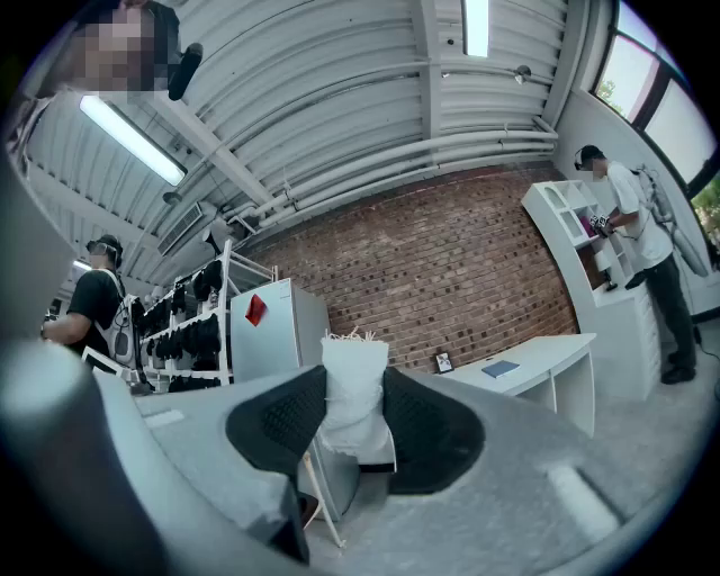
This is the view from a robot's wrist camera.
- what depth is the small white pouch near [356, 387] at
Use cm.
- ~9.2 cm.
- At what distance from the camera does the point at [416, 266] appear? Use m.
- ~1.351 m.
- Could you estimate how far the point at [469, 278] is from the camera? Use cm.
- ~120.9 cm.
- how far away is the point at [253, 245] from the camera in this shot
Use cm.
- ~195.8 cm.
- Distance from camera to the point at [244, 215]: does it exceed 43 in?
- Yes.
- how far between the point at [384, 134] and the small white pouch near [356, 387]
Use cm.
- ~200.9 cm.
